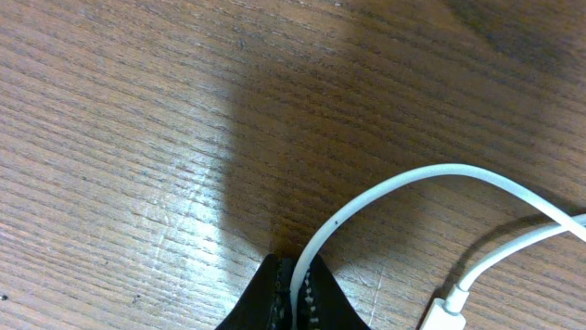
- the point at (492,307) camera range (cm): 9.5
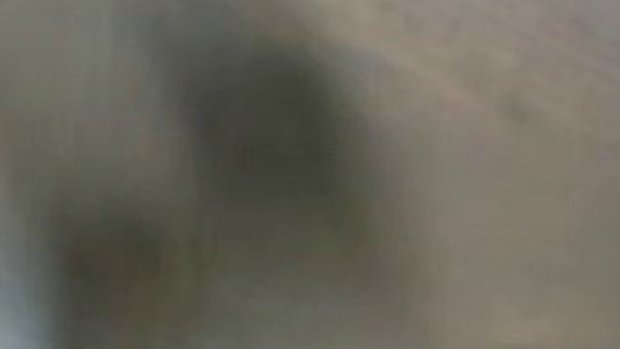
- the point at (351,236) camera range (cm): 24.9
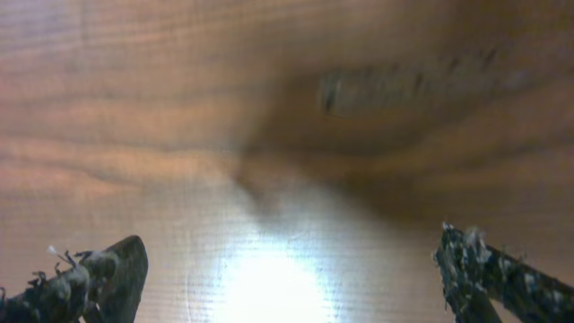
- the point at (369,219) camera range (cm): 13.1
